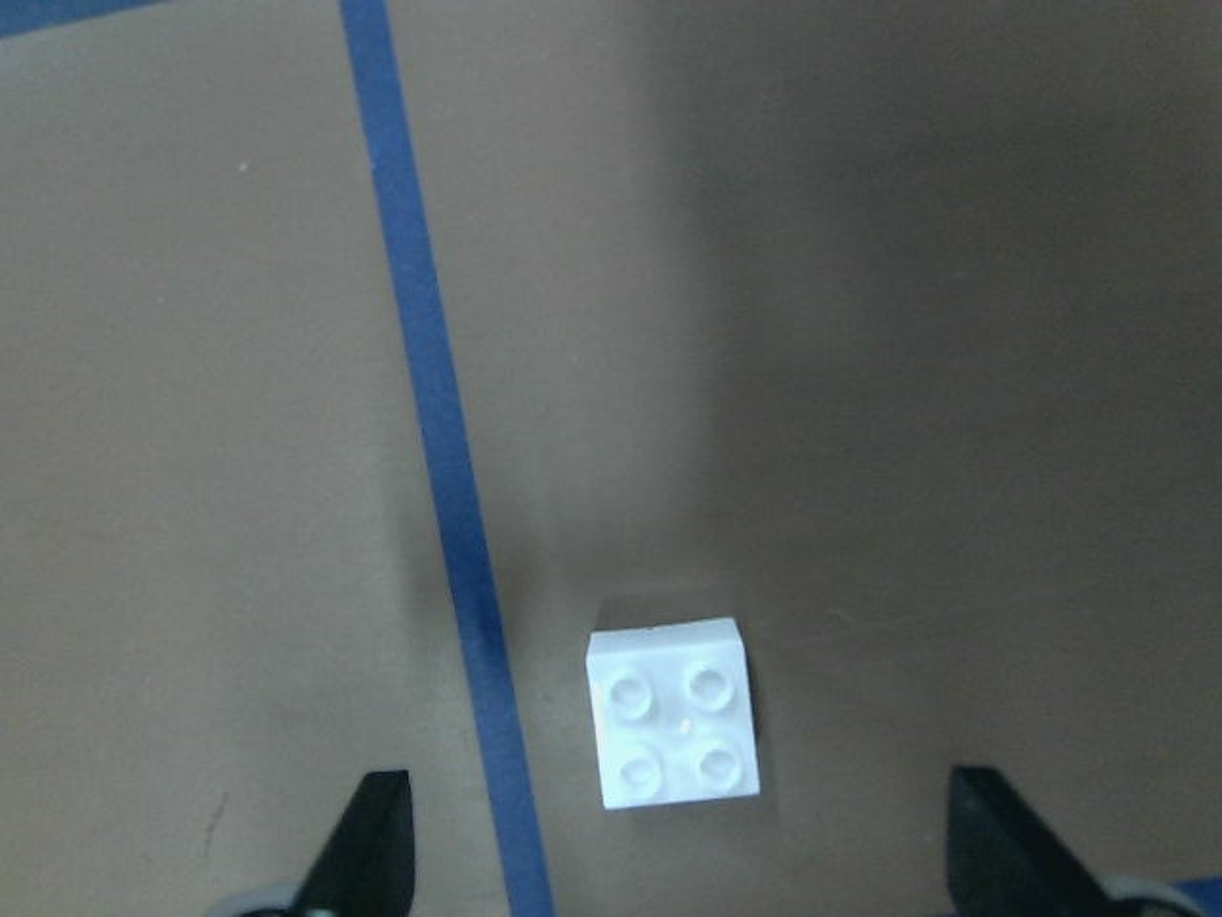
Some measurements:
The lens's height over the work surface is 195 millimetres.
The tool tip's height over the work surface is 39 millimetres.
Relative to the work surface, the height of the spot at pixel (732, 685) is 22 millimetres.
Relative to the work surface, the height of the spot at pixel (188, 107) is 0 millimetres.
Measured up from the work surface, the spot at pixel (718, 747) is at 22 millimetres.
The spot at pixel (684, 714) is 18 millimetres above the work surface.
